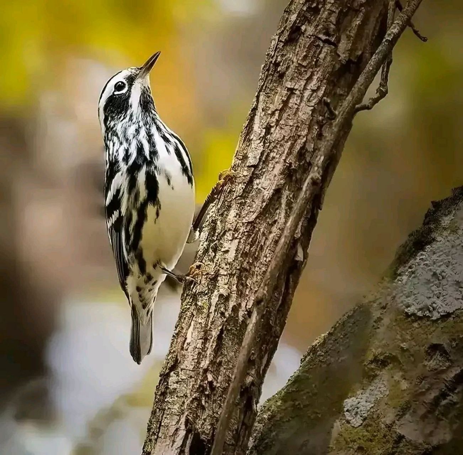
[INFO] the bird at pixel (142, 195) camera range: 289mm.
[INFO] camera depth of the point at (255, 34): 301mm.
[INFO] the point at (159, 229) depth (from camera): 292mm.
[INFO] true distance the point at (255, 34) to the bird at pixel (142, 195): 78mm.
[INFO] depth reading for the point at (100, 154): 306mm.
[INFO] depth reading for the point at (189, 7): 306mm.
